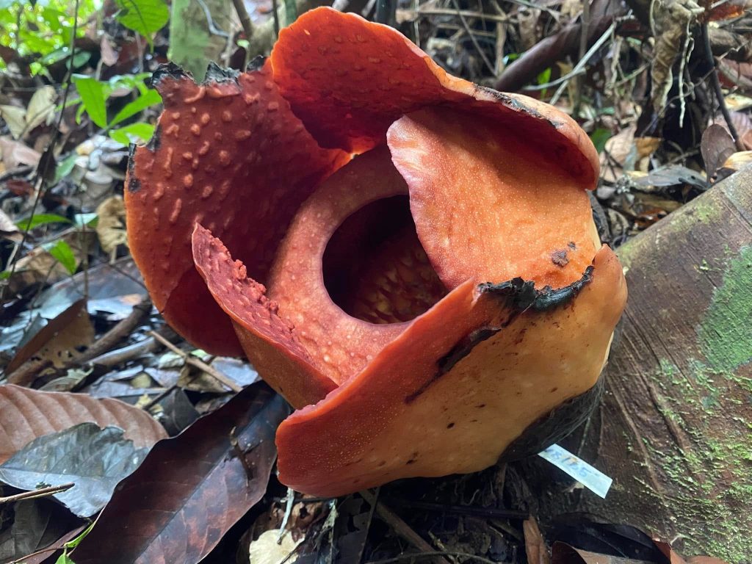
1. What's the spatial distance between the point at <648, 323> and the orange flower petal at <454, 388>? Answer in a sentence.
That's roughly 10.2 inches.
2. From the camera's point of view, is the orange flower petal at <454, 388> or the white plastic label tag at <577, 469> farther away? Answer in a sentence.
That would be the white plastic label tag.
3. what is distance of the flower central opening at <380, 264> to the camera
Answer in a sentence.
The flower central opening at <380, 264> sits about 30.6 inches away.
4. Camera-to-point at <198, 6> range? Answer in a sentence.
The camera is 42.2 inches from the point at <198, 6>.
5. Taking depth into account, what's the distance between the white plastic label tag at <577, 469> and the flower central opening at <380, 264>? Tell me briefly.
Straight line: 10.8 inches.
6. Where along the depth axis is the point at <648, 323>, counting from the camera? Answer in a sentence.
I'd estimate 27.6 inches.
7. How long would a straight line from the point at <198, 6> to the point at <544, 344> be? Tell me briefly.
~30.8 inches
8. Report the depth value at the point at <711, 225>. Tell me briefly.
Close to 27.2 inches.
